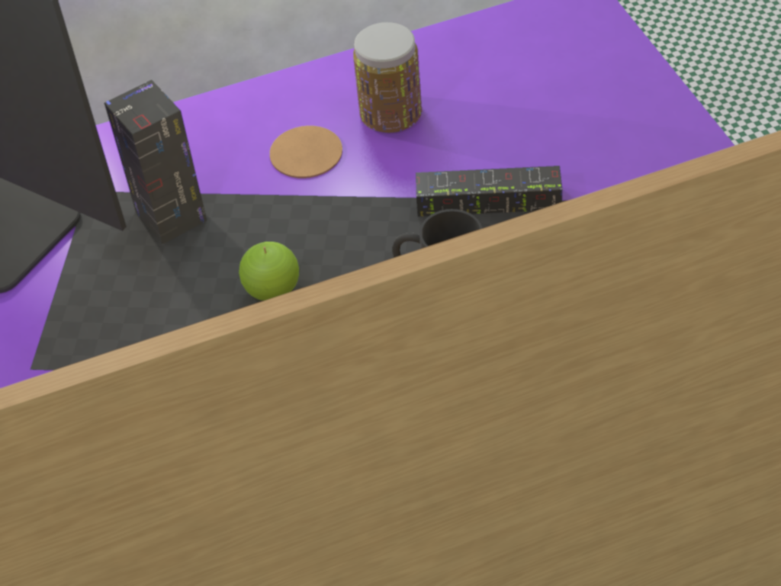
Seen from the camera, the jar at pixel <387, 77> lies further off than the surface at <206, 494> by about 0.62 meters.
The range from the camera to the surface at <655, 391> is 1.39 meters.
The distance from the camera to the box at pixel <489, 190> is 1.80 meters.
The range from the camera to the coaster at pixel <306, 152> is 1.92 meters.
The distance from the camera to the surface at <493, 204> is 1.81 meters.
